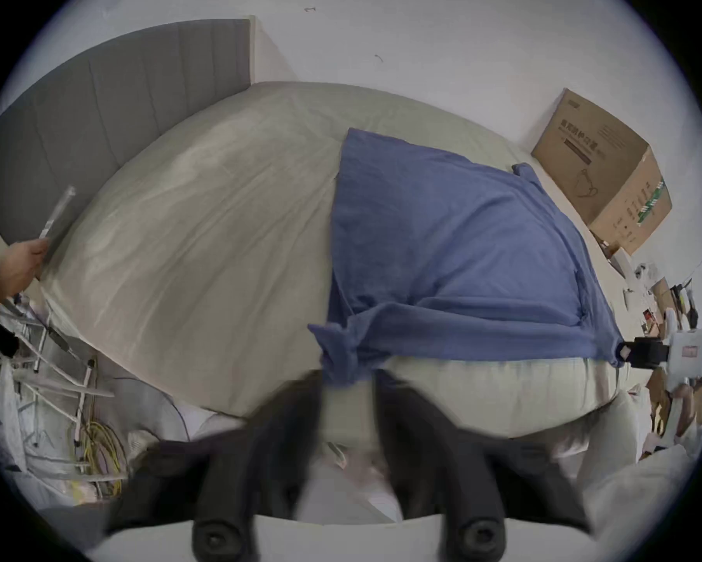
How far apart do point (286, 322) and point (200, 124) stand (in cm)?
59.8

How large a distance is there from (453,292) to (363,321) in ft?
0.382

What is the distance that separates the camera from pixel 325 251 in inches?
8.81

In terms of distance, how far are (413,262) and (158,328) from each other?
0.268 meters

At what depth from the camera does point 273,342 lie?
0.556ft

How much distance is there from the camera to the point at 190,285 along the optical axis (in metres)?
0.180

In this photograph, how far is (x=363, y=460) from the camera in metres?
0.134

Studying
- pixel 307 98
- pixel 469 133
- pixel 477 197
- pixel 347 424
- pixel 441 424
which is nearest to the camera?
pixel 441 424

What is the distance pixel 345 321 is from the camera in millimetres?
185

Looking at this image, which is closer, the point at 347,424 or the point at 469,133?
the point at 347,424

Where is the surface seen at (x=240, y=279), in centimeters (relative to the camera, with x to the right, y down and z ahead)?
(-10.4, -0.2, 19.3)

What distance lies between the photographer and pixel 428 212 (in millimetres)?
287

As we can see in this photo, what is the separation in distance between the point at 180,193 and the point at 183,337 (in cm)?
22.6

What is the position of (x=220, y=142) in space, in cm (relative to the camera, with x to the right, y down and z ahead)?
(-25.8, -27.7, 33.2)

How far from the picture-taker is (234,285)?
0.188m

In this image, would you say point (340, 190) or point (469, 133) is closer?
point (340, 190)

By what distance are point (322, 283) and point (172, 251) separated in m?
0.179

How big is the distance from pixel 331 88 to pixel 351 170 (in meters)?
0.709

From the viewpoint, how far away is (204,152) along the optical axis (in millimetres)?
309

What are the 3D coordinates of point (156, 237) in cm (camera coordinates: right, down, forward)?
(-24.1, -5.4, 20.1)

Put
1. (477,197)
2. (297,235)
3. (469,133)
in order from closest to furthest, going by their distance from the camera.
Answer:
(297,235) < (477,197) < (469,133)

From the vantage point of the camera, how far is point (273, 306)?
0.607ft
